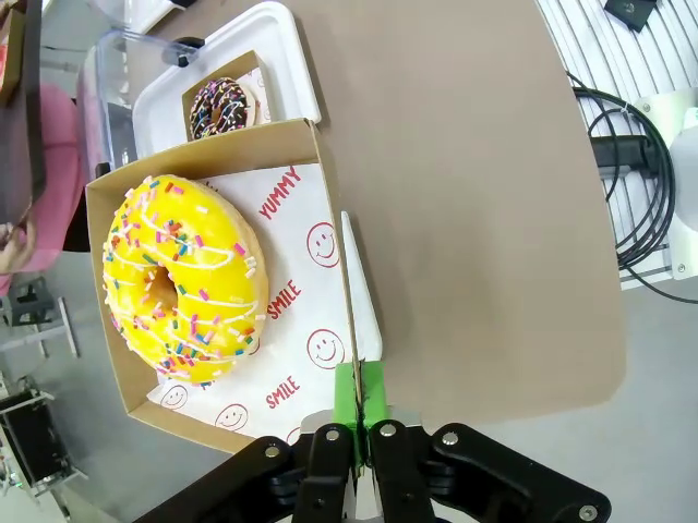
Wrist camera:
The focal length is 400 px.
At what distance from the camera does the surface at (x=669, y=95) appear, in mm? about 351 millimeters
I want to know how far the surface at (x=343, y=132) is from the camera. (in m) about 0.407 meters
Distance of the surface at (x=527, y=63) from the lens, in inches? about 12.5 inches
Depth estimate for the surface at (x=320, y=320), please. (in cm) about 17.0 centimeters
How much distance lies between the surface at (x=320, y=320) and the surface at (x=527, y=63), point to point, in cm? about 32.1 centimeters
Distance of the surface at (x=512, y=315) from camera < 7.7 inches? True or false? false
